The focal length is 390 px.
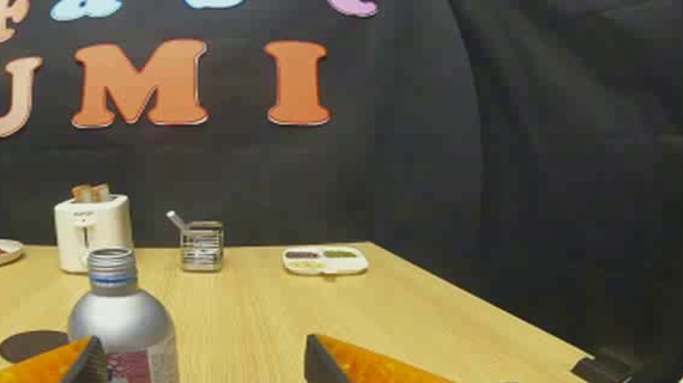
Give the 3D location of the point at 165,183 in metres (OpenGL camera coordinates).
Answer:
(-0.434, 0.024, -0.890)

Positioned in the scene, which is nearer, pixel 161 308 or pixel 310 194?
pixel 161 308

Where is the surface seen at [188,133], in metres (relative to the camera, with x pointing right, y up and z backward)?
(-0.374, 0.170, -0.898)

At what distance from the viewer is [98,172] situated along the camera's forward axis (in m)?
0.84

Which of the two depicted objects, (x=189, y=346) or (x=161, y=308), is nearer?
(x=161, y=308)

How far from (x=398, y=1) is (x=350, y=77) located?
0.34 m

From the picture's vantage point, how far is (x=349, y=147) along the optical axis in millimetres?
997

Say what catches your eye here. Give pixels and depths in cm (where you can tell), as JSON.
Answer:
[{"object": "dark round coaster", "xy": [30, 346]}, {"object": "divided white dish", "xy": [325, 260], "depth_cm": 72.5}, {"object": "silver bottle", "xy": [133, 350], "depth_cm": 18.1}, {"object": "wooden table", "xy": [255, 359], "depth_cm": 36.2}, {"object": "white toaster", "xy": [92, 231], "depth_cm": 60.9}, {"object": "metal holder", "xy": [201, 244], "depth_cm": 65.0}]

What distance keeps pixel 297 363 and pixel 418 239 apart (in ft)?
2.38

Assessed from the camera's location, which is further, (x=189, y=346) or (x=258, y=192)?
(x=258, y=192)

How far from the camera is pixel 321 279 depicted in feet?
2.16

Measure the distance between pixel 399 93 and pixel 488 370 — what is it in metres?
0.84

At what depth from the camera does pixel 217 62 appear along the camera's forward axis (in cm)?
90.7

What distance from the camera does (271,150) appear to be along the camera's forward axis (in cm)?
95.1

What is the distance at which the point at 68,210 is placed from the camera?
594 millimetres

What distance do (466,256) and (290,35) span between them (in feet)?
2.77

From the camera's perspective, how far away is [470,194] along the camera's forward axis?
105.7cm

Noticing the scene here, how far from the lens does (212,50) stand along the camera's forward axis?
902 millimetres
